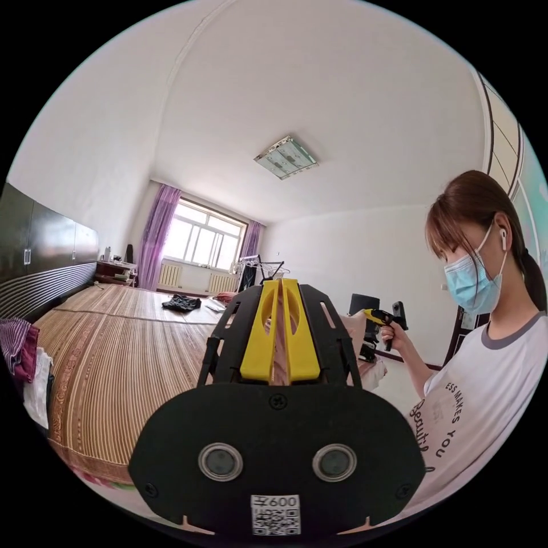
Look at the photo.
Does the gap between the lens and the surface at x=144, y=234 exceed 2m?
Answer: yes
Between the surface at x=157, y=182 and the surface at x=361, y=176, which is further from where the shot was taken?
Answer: the surface at x=157, y=182
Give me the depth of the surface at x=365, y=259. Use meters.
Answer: ~3.55m
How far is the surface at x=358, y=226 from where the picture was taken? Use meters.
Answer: ~3.74m
